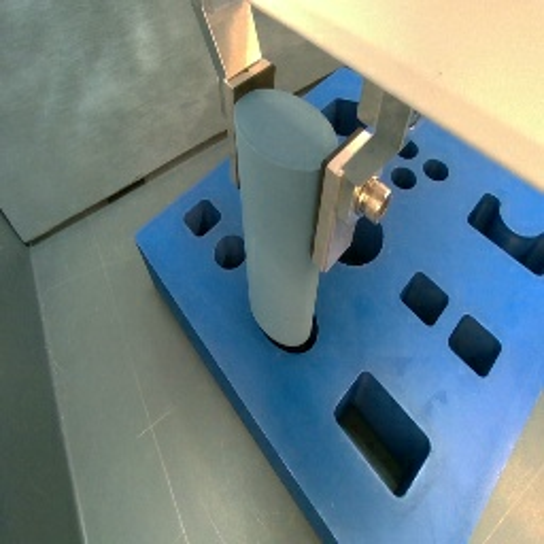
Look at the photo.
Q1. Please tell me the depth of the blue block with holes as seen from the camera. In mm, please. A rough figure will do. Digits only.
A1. 181

